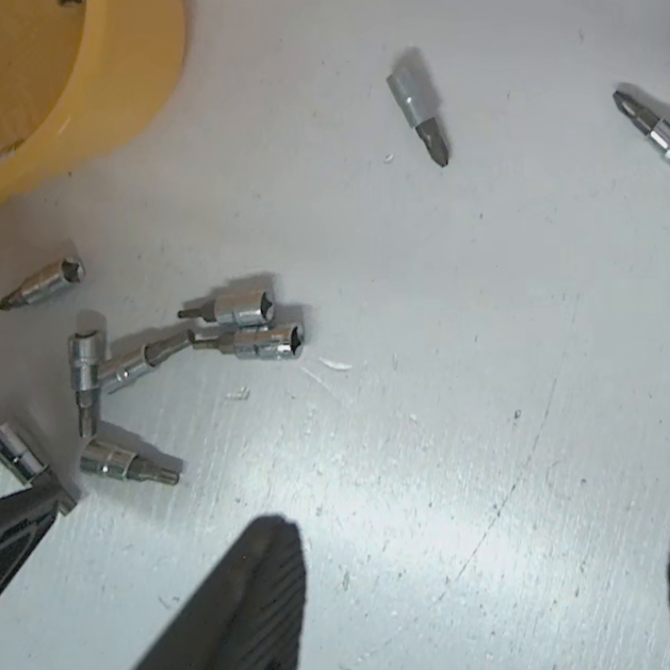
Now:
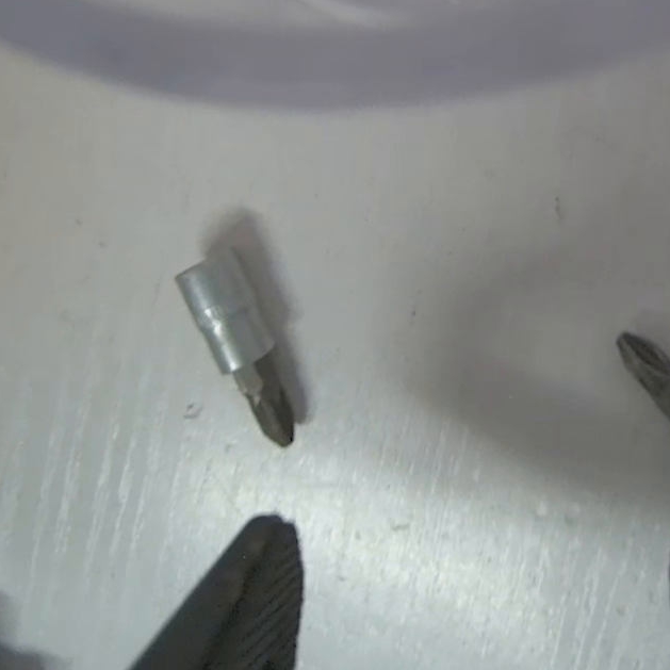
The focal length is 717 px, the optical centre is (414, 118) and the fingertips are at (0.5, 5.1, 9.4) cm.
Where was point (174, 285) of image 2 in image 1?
[383, 84]
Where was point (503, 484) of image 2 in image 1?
[557, 176]
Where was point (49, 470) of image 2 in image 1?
[306, 200]
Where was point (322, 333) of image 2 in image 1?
[456, 110]
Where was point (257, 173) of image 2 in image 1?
[423, 28]
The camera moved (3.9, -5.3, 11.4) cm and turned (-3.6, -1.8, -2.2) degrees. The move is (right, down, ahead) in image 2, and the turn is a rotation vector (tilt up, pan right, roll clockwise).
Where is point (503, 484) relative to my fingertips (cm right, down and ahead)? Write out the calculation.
Match in image 1: (557, 176)
Lens distortion: small
With the camera's turn undone = (557, 176) rotated by (3.6, 1.8, 2.2) degrees = (579, 137)
Shift in y = 137 - 484 = -347 px
Pixels from centre = 137 - 118 = 19 px
Depth = (focal length · move down - pixels from centre · move ahead) / shift = (717 · (-5.3) - 19 · 11.4) / (-347) = (-3800.1 - 216.6) / (-347) = -4016.7 / (-347) = 11.6 cm
Right of the camera ≈ 1.4 cm
Down from the camera ≈ 5.5 cm
From the fingertips = (right, down, depth) - fingertips = (1.4, 5.5, 11.6) - (0.5, 5.1, 9.4) = (0.9, 0.4, 2.2) cm
Between the fingers? no
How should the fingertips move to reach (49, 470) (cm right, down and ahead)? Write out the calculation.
Match in image 1: (306, 200)
Lens distortion: small
With the camera's turn undone = (306, 200) rotated by (3.6, 1.8, 2.2) degrees = (327, 151)
Shift in y = 151 - 470 = -319 px
Pixels from centre = 151 - 118 = 33 px
Depth = (focal length · move down - pixels from centre · move ahead) / shift = (717 · (-5.3) - 33 · 11.4) / (-319) = (-3800.1 - 376.2) / (-319) = -4176.3 / (-319) = 13.1 cm
Right of the camera ≈ -6.7 cm
Down from the camera ≈ 6.0 cm
From the fingertips = (right, down, depth) - fingertips = (-6.7, 6.0, 13.1) - (0.5, 5.1, 9.4) = (-7.2, 0.9, 3.7) cm
Between the fingers? no
